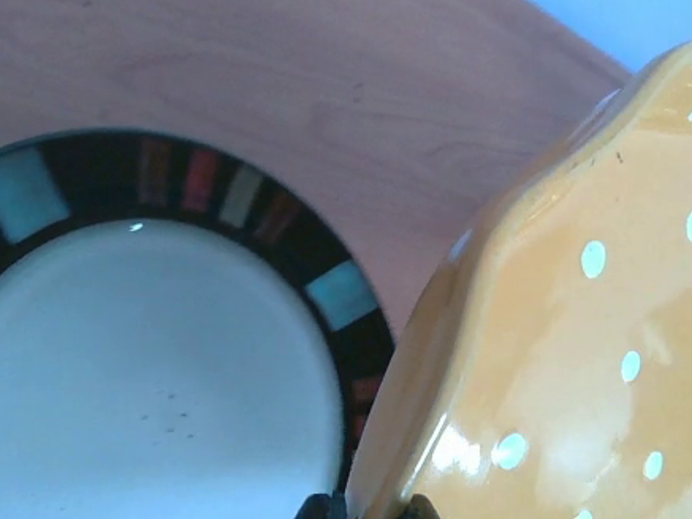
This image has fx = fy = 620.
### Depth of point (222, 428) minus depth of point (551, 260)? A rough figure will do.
13 centimeters

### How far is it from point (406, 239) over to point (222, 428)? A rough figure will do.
17 centimeters

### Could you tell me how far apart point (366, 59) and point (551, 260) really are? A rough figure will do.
30 centimeters

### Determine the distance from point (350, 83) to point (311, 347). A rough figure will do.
17 centimeters

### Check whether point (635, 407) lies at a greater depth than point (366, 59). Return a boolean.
False

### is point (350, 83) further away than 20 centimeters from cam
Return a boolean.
True

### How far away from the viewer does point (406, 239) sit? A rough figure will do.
37 centimeters

